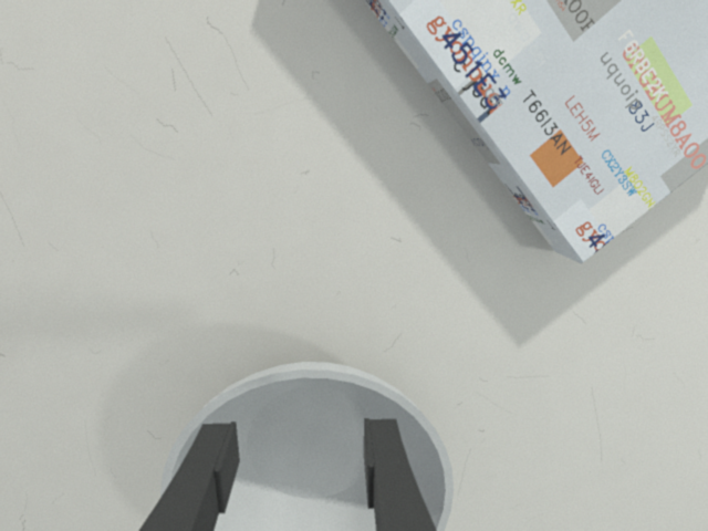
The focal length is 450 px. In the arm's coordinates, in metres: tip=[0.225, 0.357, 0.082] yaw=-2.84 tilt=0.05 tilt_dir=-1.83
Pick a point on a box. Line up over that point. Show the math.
Box: pixel (570, 101)
Where the gripper would land: (306, 373)
Offset right in the image ~ 0.086 m
Offset up in the image ~ 0.084 m
Image right, in the arm's axes = (cos(yaw), sin(yaw)) = (cos(-2.84), sin(-2.84)) = (-0.955, -0.297)
Image up, in the arm's axes = (-sin(yaw), cos(yaw)) = (0.297, -0.955)
Move = offset right * image right + offset up * image up = 0.086 * (-0.955, -0.297) + 0.084 * (0.297, -0.955) = (-0.057, -0.106) m
Goal = tip + move = (0.225, 0.357) + (-0.057, -0.106) = (0.168, 0.251) m
Length of the move = sqrt((-0.057)**2 + (-0.106)**2) = 0.120 m
Lined up before the move (within 0.02 m)? 0.120 >= 0.02, so no
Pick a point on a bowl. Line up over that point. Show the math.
Bowl: pixel (314, 448)
Where the gripper would land: (306, 373)
Offset right in the image ~ 0.001 m
Offset up in the image ~ -0.052 m
Image right, in the arm's axes = (cos(yaw), sin(yaw)) = (cos(-2.84), sin(-2.84)) = (-0.955, -0.297)
Image up, in the arm's axes = (-sin(yaw), cos(yaw)) = (0.297, -0.955)
Move = offset right * image right + offset up * image up = 0.001 * (-0.955, -0.297) + (-0.052) * (0.297, -0.955) = (-0.016, 0.049) m
Goal = tip + move = (0.225, 0.357) + (-0.016, 0.049) = (0.209, 0.406) m
Length of the move = sqrt((-0.016)**2 + 0.049**2) = 0.052 m
Lined up before the move (within 0.02 m)? 0.052 >= 0.02, so no
